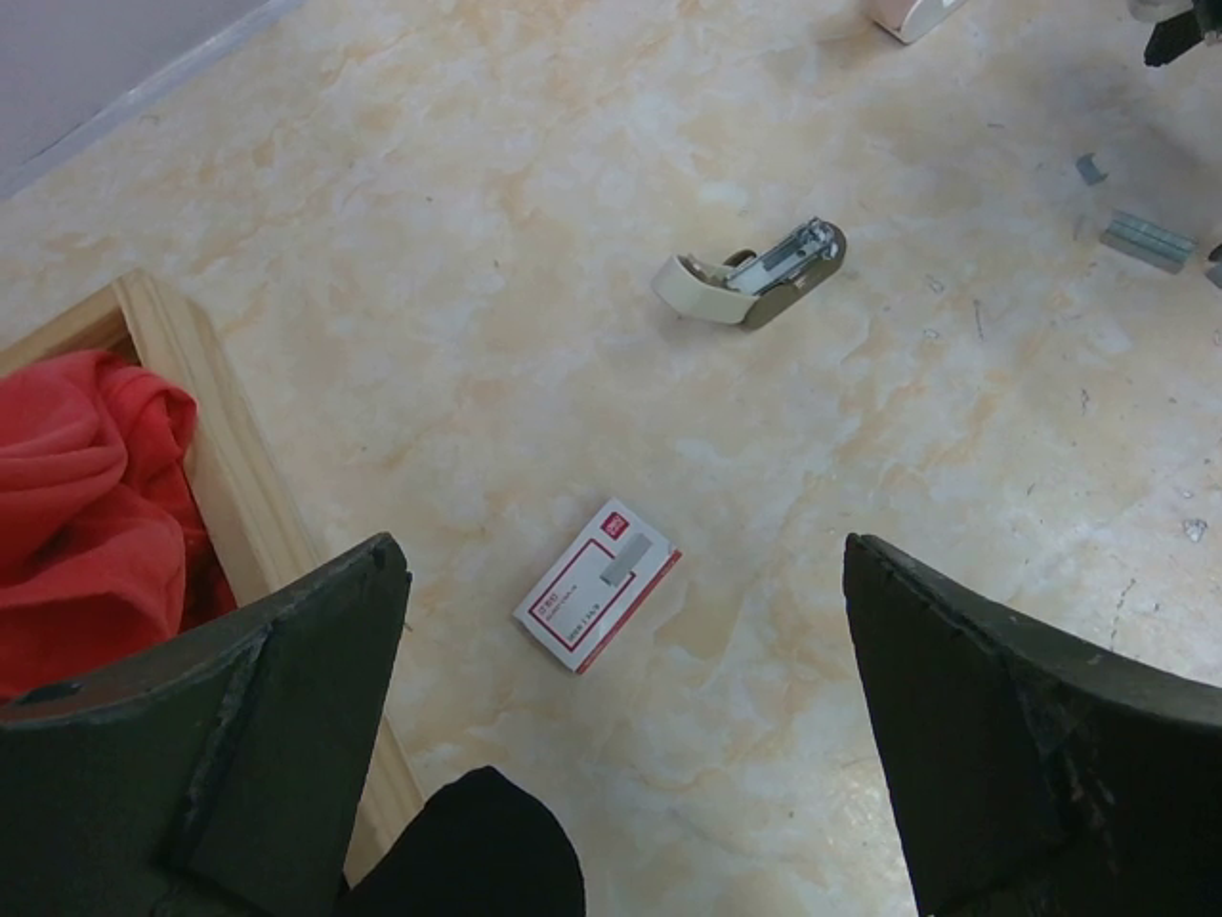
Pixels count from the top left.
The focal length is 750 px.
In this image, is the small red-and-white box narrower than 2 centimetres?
Nope.
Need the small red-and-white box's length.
About 6.6 centimetres.
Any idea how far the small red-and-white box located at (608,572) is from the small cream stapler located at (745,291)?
About 13.9 centimetres.
